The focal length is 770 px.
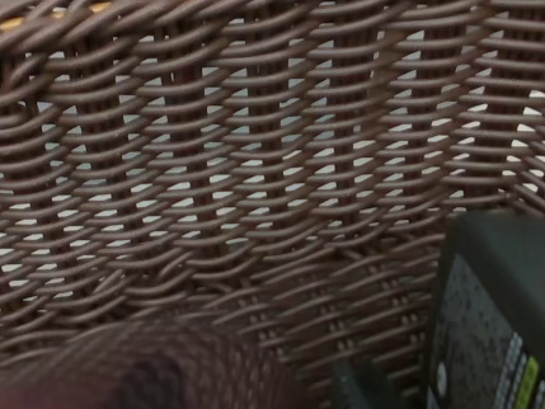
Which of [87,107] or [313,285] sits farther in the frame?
[313,285]

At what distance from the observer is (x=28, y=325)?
8.75 inches

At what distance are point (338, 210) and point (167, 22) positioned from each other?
0.085 m

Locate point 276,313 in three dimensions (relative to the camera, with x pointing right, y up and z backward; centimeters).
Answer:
(0.1, -3.3, -23.4)

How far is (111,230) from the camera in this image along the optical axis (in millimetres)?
219

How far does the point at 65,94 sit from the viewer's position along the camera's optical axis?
0.184 m

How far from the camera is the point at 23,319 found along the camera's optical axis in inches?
8.74

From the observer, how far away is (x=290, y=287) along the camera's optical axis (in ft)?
0.781

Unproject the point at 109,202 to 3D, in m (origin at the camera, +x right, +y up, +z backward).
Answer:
(-0.045, 0.001, -0.210)

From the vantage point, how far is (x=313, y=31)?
19.5 cm

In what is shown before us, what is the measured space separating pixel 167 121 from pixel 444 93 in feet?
0.258

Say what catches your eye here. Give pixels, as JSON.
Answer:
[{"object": "black bottle", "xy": [536, 365]}]

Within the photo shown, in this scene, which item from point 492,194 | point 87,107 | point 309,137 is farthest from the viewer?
point 492,194

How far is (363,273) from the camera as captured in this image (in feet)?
0.793

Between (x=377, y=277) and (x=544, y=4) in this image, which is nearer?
(x=544, y=4)

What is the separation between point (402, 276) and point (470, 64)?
0.220 feet

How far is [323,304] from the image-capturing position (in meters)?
0.236

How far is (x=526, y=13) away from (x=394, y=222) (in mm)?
72
